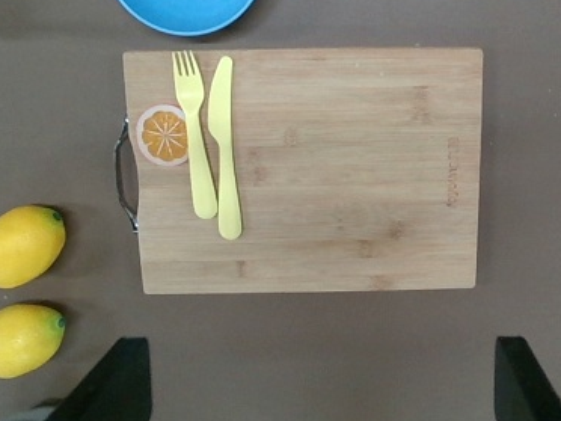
| side offset the orange @ (x=163, y=136) | 17.3 centimeters to the left. |
| claw tip to the cutting board @ (x=358, y=141) distance | 38.8 centimeters. |
| the orange @ (x=163, y=136) z distance from camera | 54.0 centimeters. |
